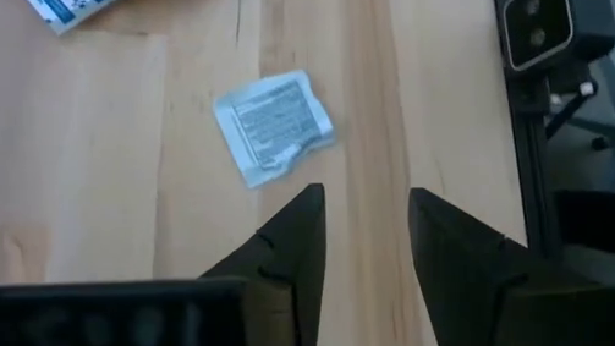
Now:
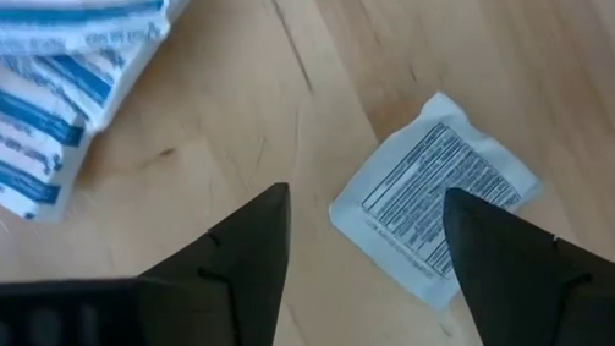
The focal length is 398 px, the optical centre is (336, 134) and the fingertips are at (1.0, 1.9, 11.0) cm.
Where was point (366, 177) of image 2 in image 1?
[243, 93]
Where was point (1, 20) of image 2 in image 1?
out of view
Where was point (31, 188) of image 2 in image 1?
[59, 9]
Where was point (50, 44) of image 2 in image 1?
out of view
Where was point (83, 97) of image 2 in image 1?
out of view
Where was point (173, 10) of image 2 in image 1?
out of view
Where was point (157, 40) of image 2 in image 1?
out of view
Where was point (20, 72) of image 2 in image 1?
out of view
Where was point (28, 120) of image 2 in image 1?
out of view
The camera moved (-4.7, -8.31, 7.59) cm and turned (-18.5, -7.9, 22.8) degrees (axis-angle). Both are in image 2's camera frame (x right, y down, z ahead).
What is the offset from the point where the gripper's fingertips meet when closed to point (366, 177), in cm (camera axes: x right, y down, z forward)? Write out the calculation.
In image 1: (243, 93)
Lens distortion: small
Corrected for the turn = (243, 93) rotated by (18.5, 7.9, -22.8) degrees = (259, -8)
Disparity in y = -8 - 177 = -185 px
Pixels from centre = -8 - 134 = -142 px
Depth = (focal length * move down - pixels from centre * move ahead) / disparity = (398 * (-8.31) - (-142) * 7.59) / (-185) = (-3307.38 - (-1077.78)) / (-185) = -2229.6 / (-185) = 12.1 cm
Right of the camera = (x - centre x) * depth / focal length = (366 - 336) * 12.1 / 398 = 0.9 cm
Down from the camera = (y - centre y) * depth / focal length = (177 - 134) * 12.1 / 398 = 1.3 cm
Offset = (right, down, depth) - fingertips = (0.9, 1.3, 12.1) - (1.0, 1.9, 11.0) = (-0.1, -0.6, 1.1) cm
Between the fingers? maybe
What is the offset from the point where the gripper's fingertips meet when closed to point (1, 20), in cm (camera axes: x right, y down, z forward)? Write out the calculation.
In image 1: out of view, so can't triangulate
Depth ≈ 10.0 cm
Right of the camera = (x - centre x) * depth / focal length = (1 - 336) * 10.0 / 398 = -8.4 cm
Down from the camera = (y - centre y) * depth / focal length = (20 - 134) * 10.0 / 398 = -2.9 cm
Offset = (right, down, depth) - fingertips = (-8.4, -2.9, 10.0) - (1.0, 1.9, 11.0) = (-9.4, -4.8, -1.0) cm
Between the fingers? no
